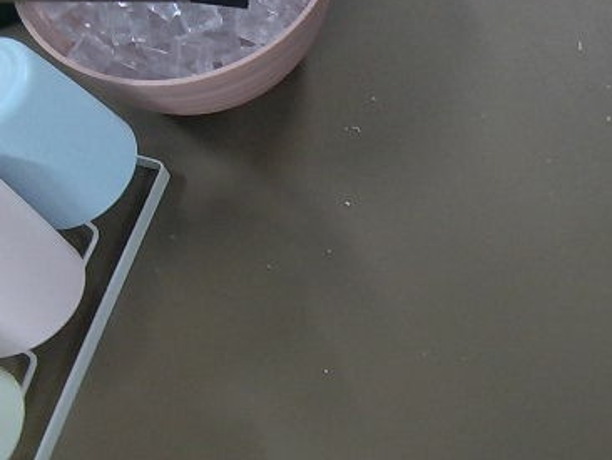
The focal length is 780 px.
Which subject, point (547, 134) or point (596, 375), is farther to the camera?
point (547, 134)

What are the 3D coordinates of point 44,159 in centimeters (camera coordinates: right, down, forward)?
(-12.2, -3.3, 37.9)

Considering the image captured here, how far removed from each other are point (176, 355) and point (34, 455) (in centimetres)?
9.9

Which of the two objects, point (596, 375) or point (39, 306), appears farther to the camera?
point (596, 375)

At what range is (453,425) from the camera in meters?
0.444

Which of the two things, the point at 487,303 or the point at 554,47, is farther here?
the point at 554,47

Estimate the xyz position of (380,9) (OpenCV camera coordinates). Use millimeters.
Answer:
(54, -158, 561)

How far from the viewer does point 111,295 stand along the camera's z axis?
0.501 metres

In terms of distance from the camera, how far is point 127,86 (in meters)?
0.461

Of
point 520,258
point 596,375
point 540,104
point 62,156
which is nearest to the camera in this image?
point 62,156

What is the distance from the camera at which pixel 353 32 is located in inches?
21.91

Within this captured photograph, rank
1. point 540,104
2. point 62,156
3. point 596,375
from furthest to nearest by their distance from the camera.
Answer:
point 540,104 → point 596,375 → point 62,156

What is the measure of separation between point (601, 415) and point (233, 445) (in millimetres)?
215

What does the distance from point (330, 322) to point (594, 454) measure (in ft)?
0.568

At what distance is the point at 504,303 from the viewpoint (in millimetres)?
467

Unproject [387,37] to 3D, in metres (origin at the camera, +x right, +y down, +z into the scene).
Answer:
(0.057, -0.135, 0.551)

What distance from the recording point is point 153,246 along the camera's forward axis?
1.684 ft

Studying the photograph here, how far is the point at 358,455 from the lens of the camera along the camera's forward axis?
44.4 centimetres

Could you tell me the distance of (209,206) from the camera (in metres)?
0.519

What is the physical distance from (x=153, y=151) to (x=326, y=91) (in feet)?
0.410

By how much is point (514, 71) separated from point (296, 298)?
0.216 m

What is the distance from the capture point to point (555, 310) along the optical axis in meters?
0.461

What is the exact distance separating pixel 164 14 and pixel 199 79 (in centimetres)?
8.5
